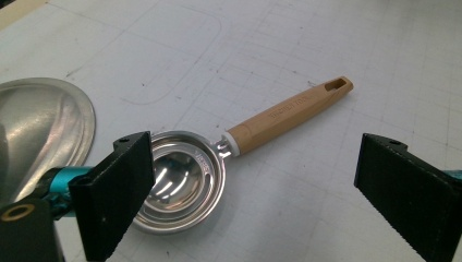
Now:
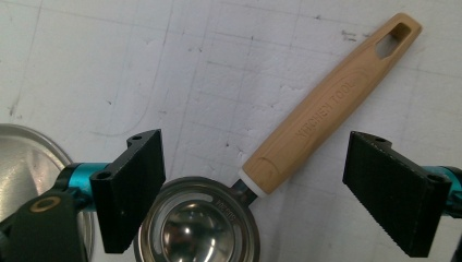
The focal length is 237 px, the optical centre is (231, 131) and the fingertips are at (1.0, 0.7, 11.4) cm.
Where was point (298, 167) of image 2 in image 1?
[264, 141]
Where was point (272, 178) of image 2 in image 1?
[246, 137]
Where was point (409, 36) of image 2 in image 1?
[345, 85]
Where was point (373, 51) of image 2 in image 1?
[323, 86]
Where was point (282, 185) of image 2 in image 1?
[251, 156]
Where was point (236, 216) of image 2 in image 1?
[210, 168]
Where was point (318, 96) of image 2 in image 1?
[286, 100]
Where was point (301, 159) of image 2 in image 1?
[267, 134]
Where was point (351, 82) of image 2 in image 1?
[308, 96]
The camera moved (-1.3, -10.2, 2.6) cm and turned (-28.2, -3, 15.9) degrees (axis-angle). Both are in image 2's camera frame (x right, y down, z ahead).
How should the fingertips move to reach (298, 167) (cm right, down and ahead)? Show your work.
In image 1: (264, 141)
Lens distortion: small
Corrected for the turn = (264, 141) rotated by (28.2, 3, -15.9) degrees = (265, 4)
Disparity in y = 4 − 167 = -163 px
Pixels from centre = 4 − 131 = -127 px
Depth = (focal length × move down − pixels from centre × move ahead) / disparity = (237 × (-10.2) − (-127) × 2.6) / (-163) = (-2417.4 − (-330.2)) / (-163) = -2087.2 / (-163) = 12.8 cm
Right of the camera = (x − centre x) × depth / focal length = (298 − 231) × 12.8 / 237 = 3.6 cm
Down from the camera = (y − centre y) × depth / focal length = (167 − 131) × 12.8 / 237 = 1.9 cm
From the fingertips = (right, down, depth) − fingertips = (3.6, 1.9, 12.8) − (1.0, 0.7, 11.4) = (2.6, 1.2, 1.4) cm
Is that point where the fingertips would close? maybe
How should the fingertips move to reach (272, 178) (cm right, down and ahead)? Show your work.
In image 1: (246, 137)
Lens distortion: small
Corrected for the turn = (246, 137) rotated by (28.2, 3, -15.9) degrees = (245, 6)
Disparity in y = 6 − 178 = -172 px
Pixels from centre = 6 − 131 = -125 px
Depth = (focal length × move down − pixels from centre × move ahead) / disparity = (237 × (-10.2) − (-125) × 2.6) / (-172) = (-2417.4 − (-325)) / (-172) = -2092.4 / (-172) = 12.2 cm
Right of the camera = (x − centre x) × depth / focal length = (272 − 231) × 12.2 / 237 = 2.1 cm
Down from the camera = (y − centre y) × depth / focal length = (178 − 131) × 12.2 / 237 = 2.4 cm
From the fingertips = (right, down, depth) − fingertips = (2.1, 2.4, 12.2) − (1.0, 0.7, 11.4) = (1.1, 1.7, 0.8) cm
Is that point where the fingertips would close? no
